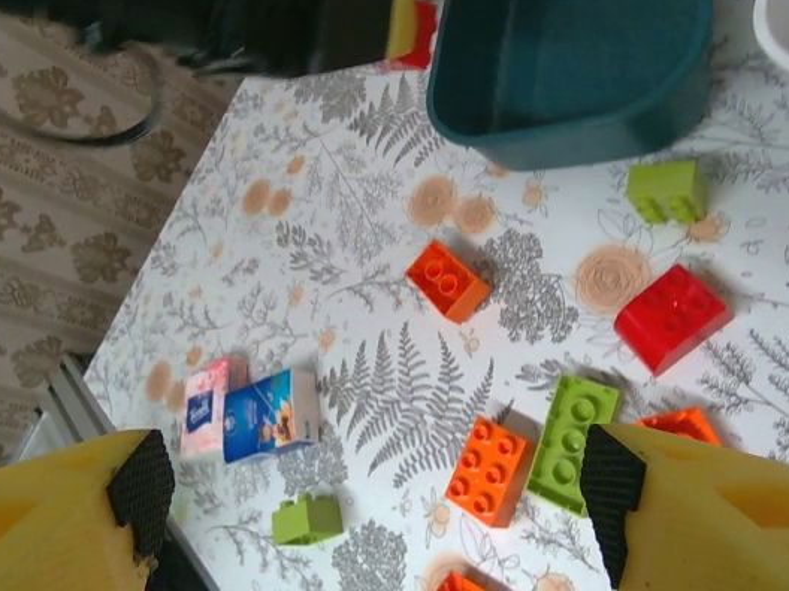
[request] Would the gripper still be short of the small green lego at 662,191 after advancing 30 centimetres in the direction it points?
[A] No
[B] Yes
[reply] A
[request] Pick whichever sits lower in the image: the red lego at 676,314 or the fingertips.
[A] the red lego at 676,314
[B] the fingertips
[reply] B
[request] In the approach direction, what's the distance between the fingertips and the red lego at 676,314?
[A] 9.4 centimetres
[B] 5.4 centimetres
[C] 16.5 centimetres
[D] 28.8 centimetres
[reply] C
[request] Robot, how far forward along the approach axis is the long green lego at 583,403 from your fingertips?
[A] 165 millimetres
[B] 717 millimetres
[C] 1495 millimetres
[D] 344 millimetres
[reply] A
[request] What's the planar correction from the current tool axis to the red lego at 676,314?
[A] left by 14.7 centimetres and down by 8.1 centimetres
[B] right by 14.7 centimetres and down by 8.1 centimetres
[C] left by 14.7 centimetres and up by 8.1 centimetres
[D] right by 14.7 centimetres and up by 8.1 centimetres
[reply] B
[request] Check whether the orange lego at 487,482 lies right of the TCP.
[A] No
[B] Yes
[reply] B
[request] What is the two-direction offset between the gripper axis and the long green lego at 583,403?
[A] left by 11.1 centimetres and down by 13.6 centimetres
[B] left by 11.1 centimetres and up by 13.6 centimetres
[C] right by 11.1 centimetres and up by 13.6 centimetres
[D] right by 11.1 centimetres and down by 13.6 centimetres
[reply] D
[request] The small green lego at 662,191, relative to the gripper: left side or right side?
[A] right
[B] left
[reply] A
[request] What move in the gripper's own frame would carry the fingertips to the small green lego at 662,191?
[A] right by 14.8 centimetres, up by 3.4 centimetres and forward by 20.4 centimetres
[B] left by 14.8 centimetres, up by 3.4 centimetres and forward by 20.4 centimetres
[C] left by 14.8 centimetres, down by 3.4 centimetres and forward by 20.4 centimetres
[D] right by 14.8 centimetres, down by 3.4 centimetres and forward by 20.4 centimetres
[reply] D
